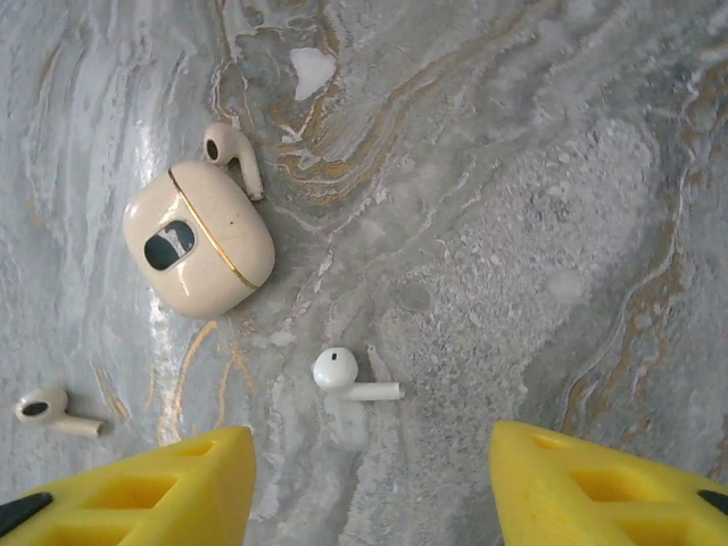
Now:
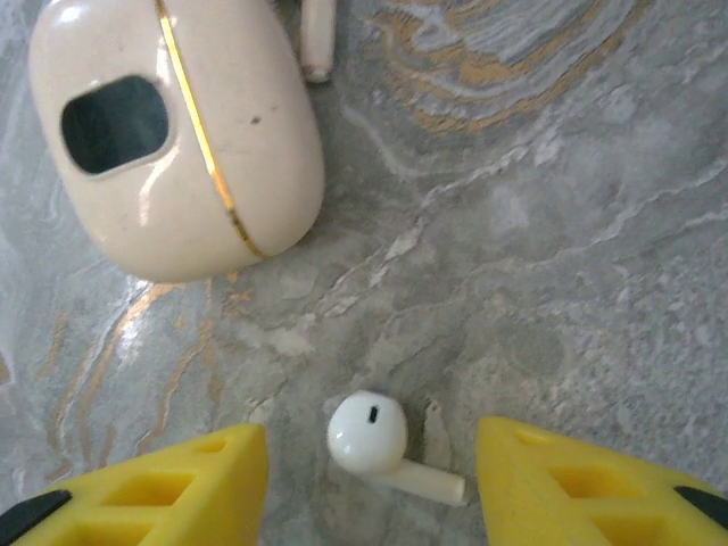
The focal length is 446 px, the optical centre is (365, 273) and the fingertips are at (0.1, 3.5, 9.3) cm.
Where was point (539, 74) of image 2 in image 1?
[364, 162]
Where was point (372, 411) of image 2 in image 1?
[333, 355]
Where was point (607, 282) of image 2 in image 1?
[436, 249]
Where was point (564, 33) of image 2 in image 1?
[369, 140]
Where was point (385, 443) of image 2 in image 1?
[345, 370]
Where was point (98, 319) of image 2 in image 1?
[173, 361]
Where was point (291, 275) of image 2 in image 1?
[272, 301]
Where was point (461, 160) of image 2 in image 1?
[340, 214]
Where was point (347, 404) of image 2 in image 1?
[320, 358]
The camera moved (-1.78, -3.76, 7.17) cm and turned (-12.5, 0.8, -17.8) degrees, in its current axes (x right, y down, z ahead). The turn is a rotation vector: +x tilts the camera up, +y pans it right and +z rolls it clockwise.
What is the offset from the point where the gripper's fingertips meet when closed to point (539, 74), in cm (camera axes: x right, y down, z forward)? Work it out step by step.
Match in image 1: (364, 162)
Lens distortion: small
Without the rotation = (364, 162) rotated by (12.5, -0.8, 17.8) degrees = (410, 57)
Shift in x = 410 - 539 = -129 px
Pixels from centre = 410 - 365 = 45 px
Depth = (focal length * move right - pixels from centre * move ahead) / shift = (446 * (-1.78) - 45 * 7.17) / (-129) = (-793.88 - 322.65) / (-129) = -1116.53 / (-129) = 8.7 cm
Right of the camera = (x - centre x) * depth / focal length = (539 - 365) * 8.7 / 446 = 3.4 cm
Down from the camera = (y - centre y) * depth / focal length = (74 - 273) * 8.7 / 446 = -3.9 cm
From the fingertips = (right, down, depth) - fingertips = (3.4, -3.9, 8.7) - (0.1, 3.5, 9.3) = (3.3, -7.4, -0.6) cm
If I closed now, would that point be between the fingertips? no
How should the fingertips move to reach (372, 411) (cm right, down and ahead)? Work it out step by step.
Match in image 1: (333, 355)
Lens distortion: small
Without the rotation = (333, 355) rotated by (12.5, -0.8, 17.8) degrees = (319, 244)
Shift in y = 244 - 411 = -167 px
Pixels from centre = 244 - 273 = -29 px
Depth = (focal length * move down - pixels from centre * move ahead) / shift = (446 * (-3.76) - (-29) * 7.17) / (-167) = (-1676.96 - (-207.93)) / (-167) = -1469.03 / (-167) = 8.8 cm
Right of the camera = (x - centre x) * depth / focal length = (372 - 365) * 8.8 / 446 = 0.1 cm
Down from the camera = (y - centre y) * depth / focal length = (411 - 273) * 8.8 / 446 = 2.7 cm
From the fingertips = (right, down, depth) - fingertips = (0.1, 2.7, 8.8) - (0.1, 3.5, 9.3) = (0.0, -0.8, -0.5) cm
If I closed now, would that point be between the fingertips? yes
